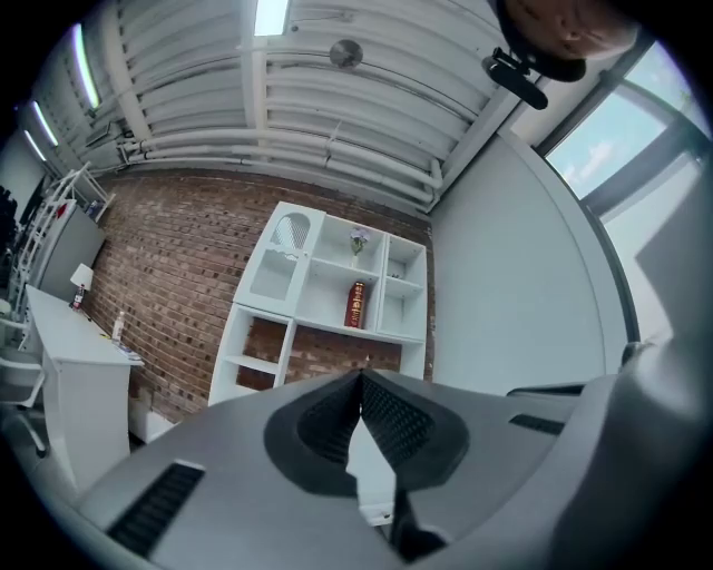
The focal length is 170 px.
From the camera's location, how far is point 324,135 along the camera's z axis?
1233 mm

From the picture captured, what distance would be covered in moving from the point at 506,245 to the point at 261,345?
5.254 feet

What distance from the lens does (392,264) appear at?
1261mm

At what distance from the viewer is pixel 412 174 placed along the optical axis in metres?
1.192

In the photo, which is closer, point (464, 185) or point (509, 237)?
point (509, 237)

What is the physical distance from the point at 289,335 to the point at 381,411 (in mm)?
733

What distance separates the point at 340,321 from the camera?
1028 millimetres

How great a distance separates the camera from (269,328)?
3.147 ft

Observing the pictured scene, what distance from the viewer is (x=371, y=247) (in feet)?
3.798

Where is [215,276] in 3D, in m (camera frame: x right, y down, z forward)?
(-0.989, -0.057, 0.976)

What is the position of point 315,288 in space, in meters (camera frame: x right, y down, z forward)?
(-0.263, 0.027, 1.057)

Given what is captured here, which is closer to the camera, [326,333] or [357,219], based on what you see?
[326,333]

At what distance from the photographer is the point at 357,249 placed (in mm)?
1012

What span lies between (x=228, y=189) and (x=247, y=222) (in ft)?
1.668

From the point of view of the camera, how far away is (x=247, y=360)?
0.713 m

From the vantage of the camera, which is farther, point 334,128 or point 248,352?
point 334,128

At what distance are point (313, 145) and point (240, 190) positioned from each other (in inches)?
31.56

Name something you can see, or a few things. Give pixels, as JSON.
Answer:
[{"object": "window", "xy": [607, 138]}]
